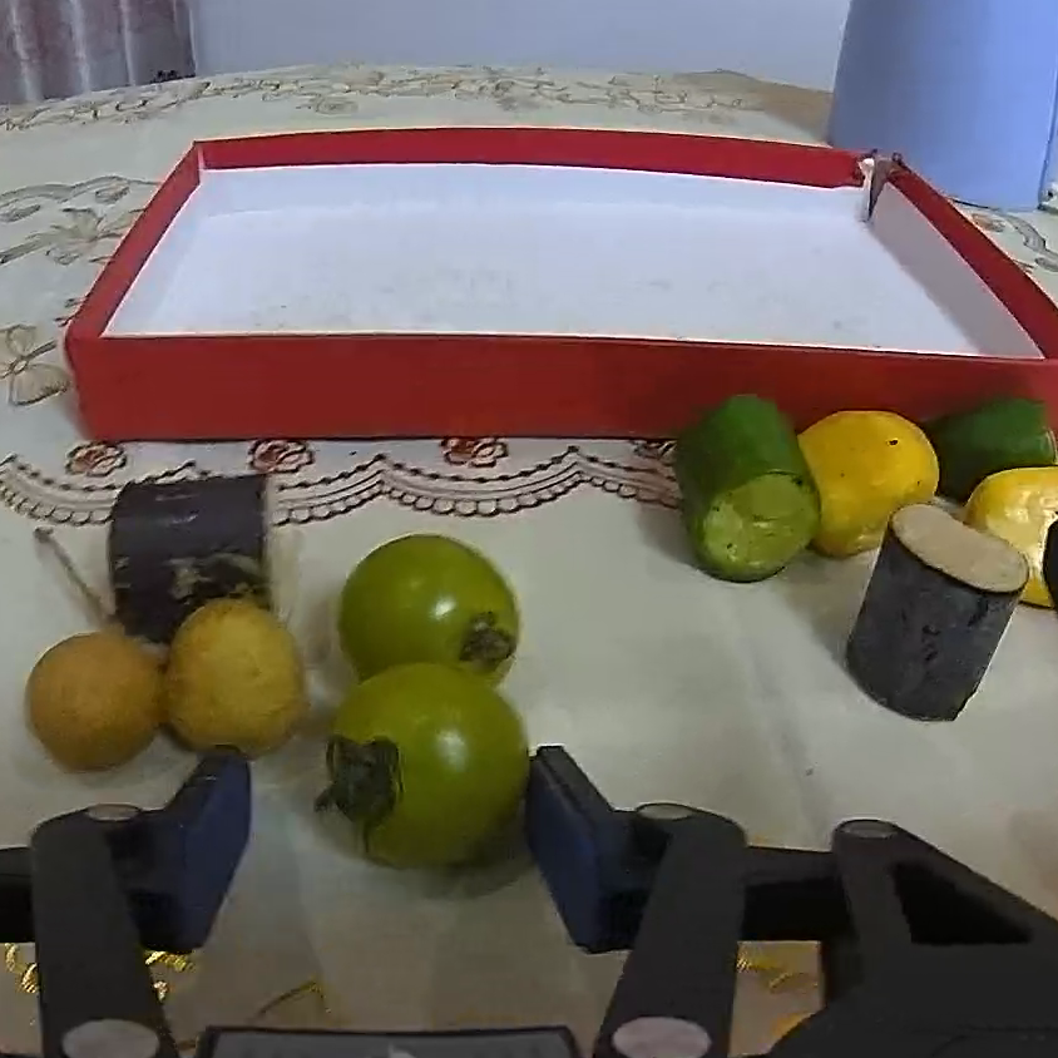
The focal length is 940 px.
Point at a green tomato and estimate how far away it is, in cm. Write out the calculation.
Pixel: (420, 594)
Edge pixels: (340, 606), (517, 607)
Apparent span = √((517 - 340)² + (607 - 606)²) = 177 px
Actual span ≈ 3.3 cm
Distance = focal length · actual span / apparent span = 940 · 3.3 / 177 = 17.5 cm
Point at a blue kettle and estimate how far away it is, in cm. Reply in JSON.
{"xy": [957, 74], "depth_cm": 40.8}
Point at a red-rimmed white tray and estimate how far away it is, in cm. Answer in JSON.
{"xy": [365, 283], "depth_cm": 32.6}
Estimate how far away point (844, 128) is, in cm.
48.6
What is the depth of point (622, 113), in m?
0.527
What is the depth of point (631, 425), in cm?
24.9
